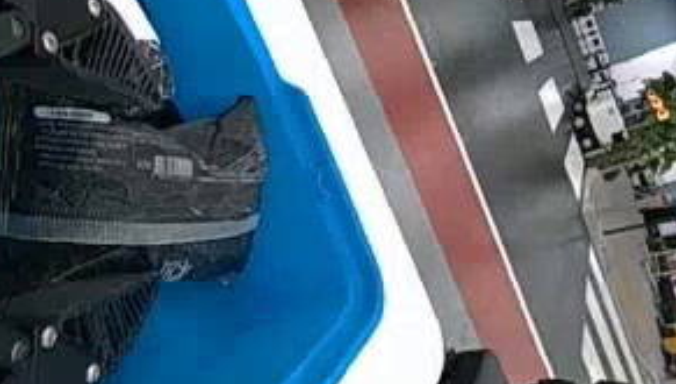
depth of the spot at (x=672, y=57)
8.29 m
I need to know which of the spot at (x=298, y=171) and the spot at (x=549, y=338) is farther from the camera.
the spot at (x=549, y=338)
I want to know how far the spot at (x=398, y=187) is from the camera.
2.18 m
